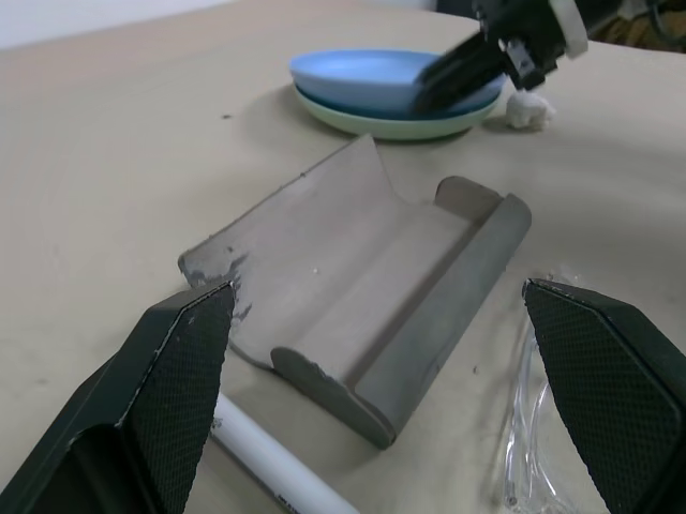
What's the camera's distance to the pale mint green plate at (417, 124)? Answer: 32.3 cm
What's farther from the viewpoint: the spot at (623, 334) or the spot at (433, 127)? Answer: the spot at (433, 127)
Are the camera and the spot at (38, 411) separated by more than 11 cm? Answer yes or no. Answer: yes
Does the spot at (368, 440) appear closer to the camera than the spot at (217, 299) in this picture? Answer yes or no. Answer: no
